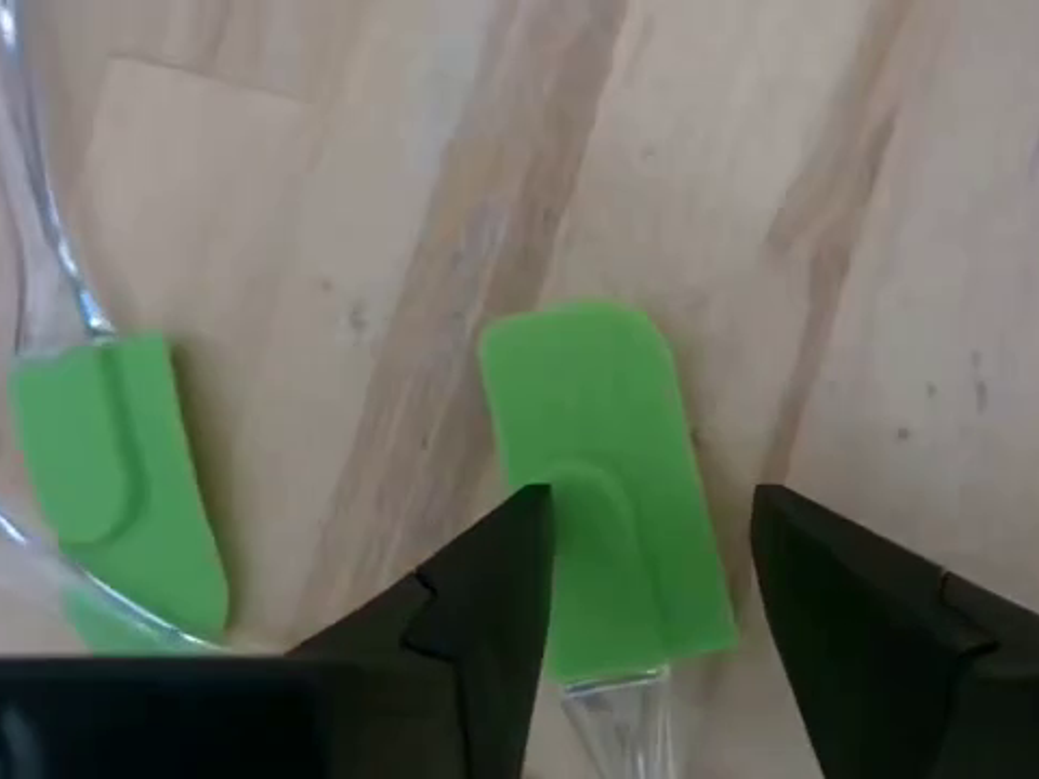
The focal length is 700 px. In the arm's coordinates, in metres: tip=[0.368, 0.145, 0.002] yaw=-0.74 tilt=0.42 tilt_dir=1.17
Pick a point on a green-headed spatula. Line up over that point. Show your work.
Green-headed spatula: at (607, 503)
Spot straight below the gripper: (649, 509)
Gap right in the picture ≈ -0.006 m
Gap up in the picture ≈ 0.002 m
Picture right, in the arm's axes = (cos(yaw), sin(yaw)) = (cos(-0.74), sin(-0.74)) = (0.738, -0.674)
Picture up, in the arm's axes = (-sin(yaw), cos(yaw)) = (0.674, 0.738)
Move = gap right × picture right + gap up × picture up = -0.006 × (0.738, -0.674) + 0.002 × (0.674, 0.738) = (-0.003, 0.006) m
Target = tip + move = (0.368, 0.145) + (-0.003, 0.006) = (0.365, 0.151) m
Distance to move = √((-0.003)² + 0.006²) = 0.007 m
Already lined up (within 0.02 m)? 0.007 < 0.02, so yes
